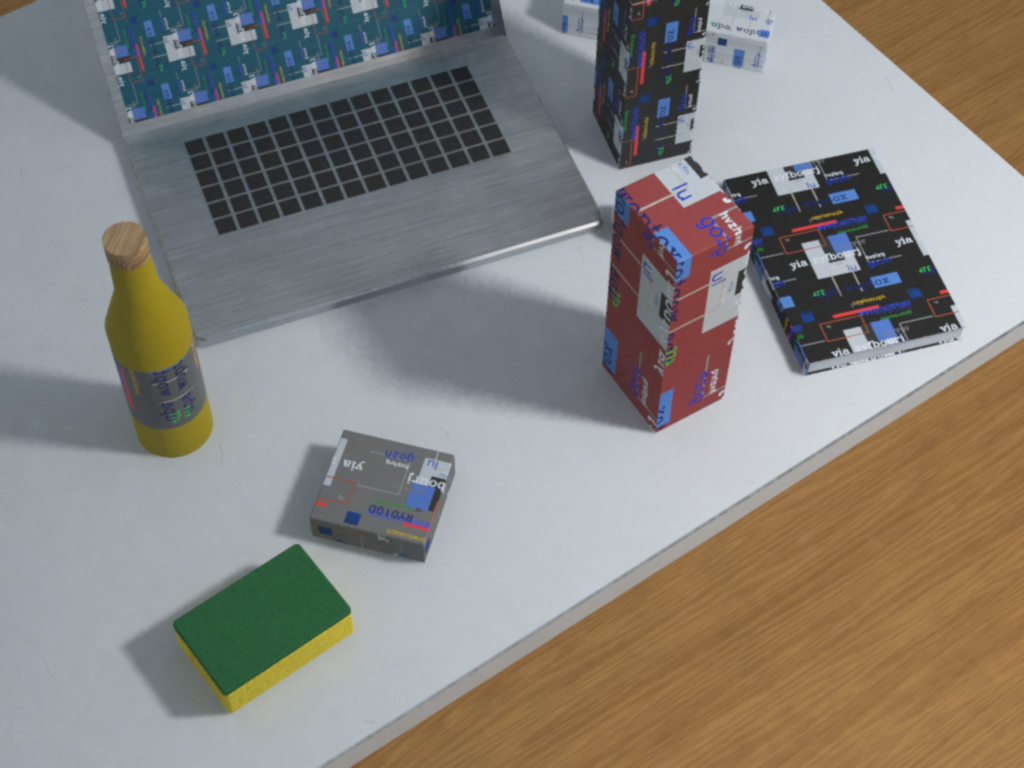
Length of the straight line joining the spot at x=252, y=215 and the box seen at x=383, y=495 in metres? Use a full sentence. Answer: The distance of the spot at x=252, y=215 from the box seen at x=383, y=495 is about 0.31m.
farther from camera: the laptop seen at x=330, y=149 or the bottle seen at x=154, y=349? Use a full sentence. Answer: From the camera's viewpoint, the farther of the laptop seen at x=330, y=149 and the bottle seen at x=154, y=349 is the laptop.
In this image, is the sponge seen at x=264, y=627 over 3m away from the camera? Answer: No.
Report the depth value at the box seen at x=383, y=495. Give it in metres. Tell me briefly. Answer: The depth of the box seen at x=383, y=495 is 1.34m.
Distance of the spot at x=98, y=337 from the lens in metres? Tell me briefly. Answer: From the lens, the spot at x=98, y=337 is about 1.46m away.
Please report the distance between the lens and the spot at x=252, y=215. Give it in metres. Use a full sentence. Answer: Seen from the camera, the spot at x=252, y=215 lies at a depth of 1.51m.
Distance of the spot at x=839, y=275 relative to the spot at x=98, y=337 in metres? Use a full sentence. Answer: The 3D distance between the spot at x=98, y=337 and the spot at x=839, y=275 comes to 0.61m.
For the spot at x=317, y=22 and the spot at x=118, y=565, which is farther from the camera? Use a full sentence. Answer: Depth comparison of the spot at x=317, y=22 and the spot at x=118, y=565: the farther is the spot at x=317, y=22.
